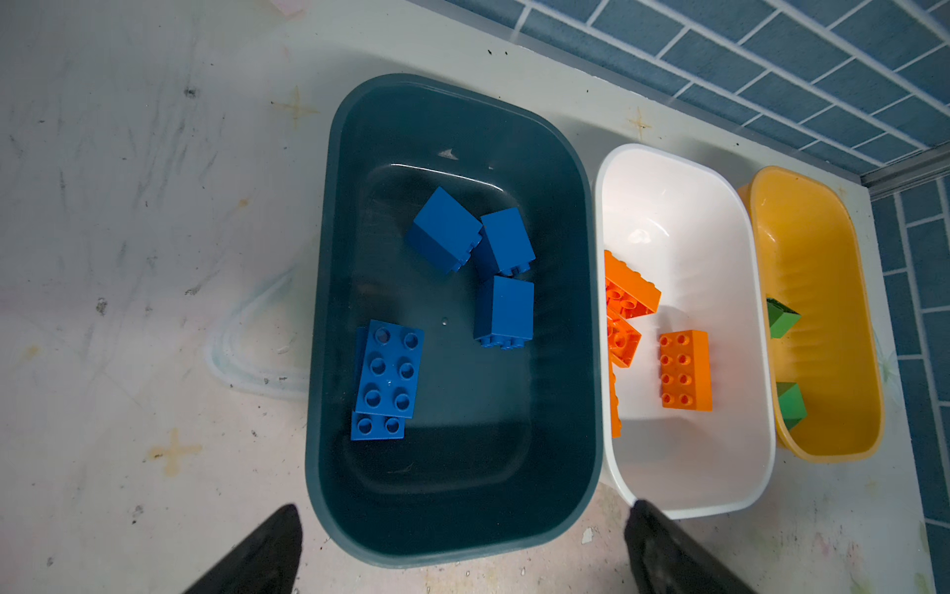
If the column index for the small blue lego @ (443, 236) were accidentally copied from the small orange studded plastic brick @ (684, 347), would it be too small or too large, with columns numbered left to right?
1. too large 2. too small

1. too large

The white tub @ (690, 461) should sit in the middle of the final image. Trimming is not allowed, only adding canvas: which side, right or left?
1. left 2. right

2. right

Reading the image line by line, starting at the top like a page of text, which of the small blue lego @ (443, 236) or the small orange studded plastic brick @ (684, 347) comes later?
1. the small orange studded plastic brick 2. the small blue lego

1. the small orange studded plastic brick

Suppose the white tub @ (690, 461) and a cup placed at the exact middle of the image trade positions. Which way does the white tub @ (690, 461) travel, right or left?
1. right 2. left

2. left

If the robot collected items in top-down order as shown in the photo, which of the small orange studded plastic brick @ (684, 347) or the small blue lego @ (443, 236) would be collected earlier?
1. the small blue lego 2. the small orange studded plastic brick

1. the small blue lego

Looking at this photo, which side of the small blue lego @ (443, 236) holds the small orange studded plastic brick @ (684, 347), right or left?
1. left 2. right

2. right

